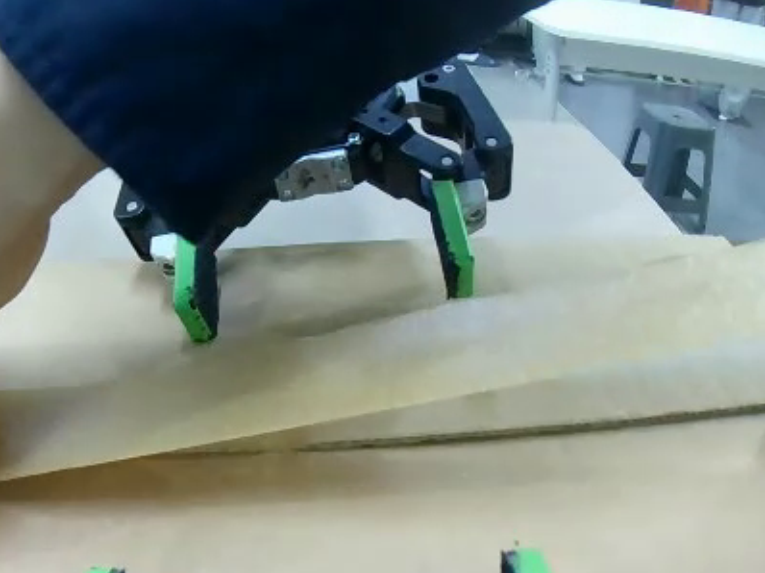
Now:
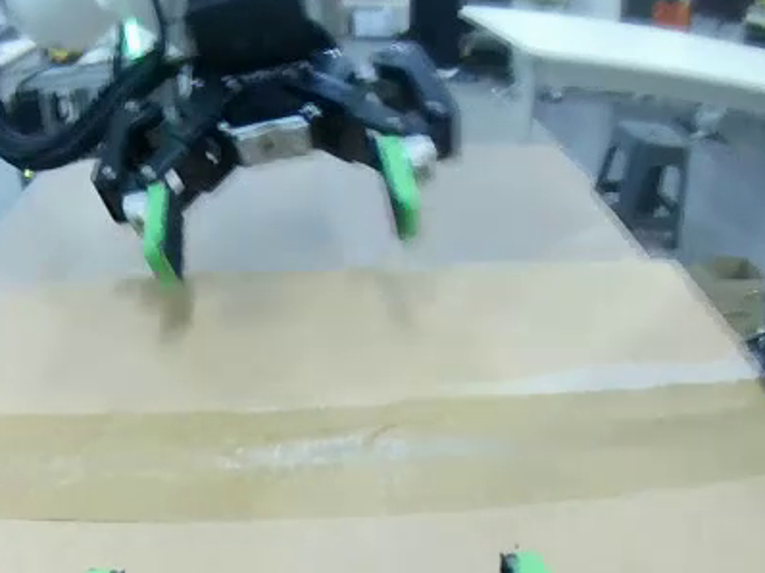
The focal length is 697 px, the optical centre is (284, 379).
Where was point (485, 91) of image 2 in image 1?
[508, 75]
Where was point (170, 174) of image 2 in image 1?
moved
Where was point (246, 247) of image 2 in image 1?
[269, 227]
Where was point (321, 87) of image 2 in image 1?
moved
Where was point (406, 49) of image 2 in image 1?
moved
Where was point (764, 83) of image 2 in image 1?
out of view
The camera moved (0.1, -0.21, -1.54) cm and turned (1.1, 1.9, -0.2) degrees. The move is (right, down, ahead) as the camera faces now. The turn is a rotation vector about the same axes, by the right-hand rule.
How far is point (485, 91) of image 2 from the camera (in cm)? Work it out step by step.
Match in image 1: (508, 75)
Lens distortion: too large to triangulate
Estimated depth ~ 384.6 cm
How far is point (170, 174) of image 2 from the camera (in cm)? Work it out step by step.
Match in image 1: it moved, so can't triangulate
Estimated depth ~ 27.5 cm
